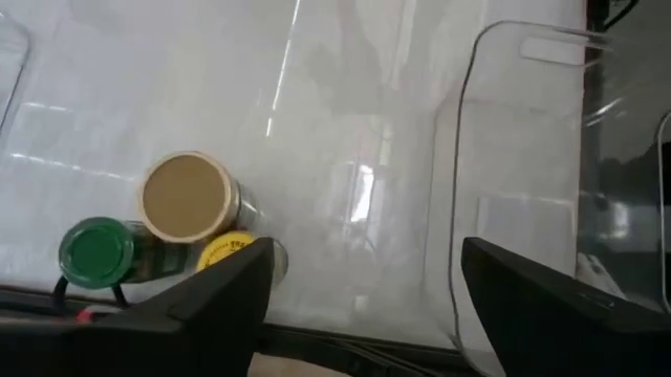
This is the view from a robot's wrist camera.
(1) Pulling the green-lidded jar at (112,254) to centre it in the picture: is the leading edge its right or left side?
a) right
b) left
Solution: a
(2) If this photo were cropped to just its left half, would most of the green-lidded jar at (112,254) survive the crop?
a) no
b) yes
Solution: b
